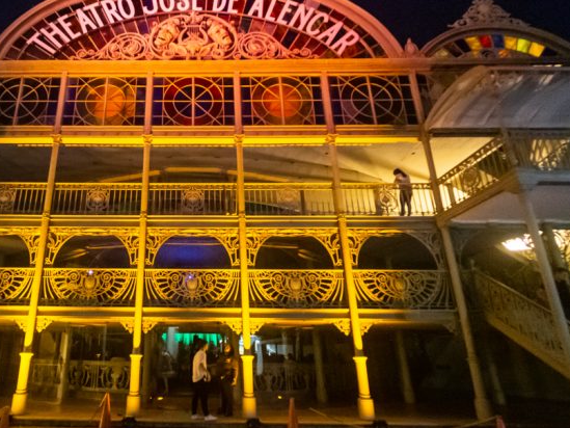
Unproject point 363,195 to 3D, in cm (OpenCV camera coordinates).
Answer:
(238, -56, 1327)

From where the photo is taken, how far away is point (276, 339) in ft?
49.3

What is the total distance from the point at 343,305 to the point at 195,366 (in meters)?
4.22

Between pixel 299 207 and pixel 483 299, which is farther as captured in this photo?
pixel 299 207

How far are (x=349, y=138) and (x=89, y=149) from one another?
866cm

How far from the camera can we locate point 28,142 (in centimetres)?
991

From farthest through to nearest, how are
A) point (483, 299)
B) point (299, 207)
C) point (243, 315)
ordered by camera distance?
1. point (299, 207)
2. point (483, 299)
3. point (243, 315)

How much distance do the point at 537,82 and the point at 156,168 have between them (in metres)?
11.9

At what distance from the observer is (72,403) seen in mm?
9780

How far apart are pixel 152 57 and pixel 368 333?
12.5 metres

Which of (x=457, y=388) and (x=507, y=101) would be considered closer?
(x=507, y=101)

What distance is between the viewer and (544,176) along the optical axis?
943 cm

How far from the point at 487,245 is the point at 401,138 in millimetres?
4604

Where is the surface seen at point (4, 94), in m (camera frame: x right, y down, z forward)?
(-9.26, -4.00, 10.27)

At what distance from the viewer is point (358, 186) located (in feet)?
37.8

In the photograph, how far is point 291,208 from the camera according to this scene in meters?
12.9

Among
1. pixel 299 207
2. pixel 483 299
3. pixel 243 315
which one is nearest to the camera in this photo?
pixel 243 315

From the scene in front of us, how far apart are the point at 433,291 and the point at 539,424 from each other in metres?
3.84

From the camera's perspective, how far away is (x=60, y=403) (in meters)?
9.55

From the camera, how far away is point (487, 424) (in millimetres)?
9734

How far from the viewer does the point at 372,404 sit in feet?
30.4

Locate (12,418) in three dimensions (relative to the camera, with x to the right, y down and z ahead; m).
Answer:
(-6.43, 4.84, 6.94)
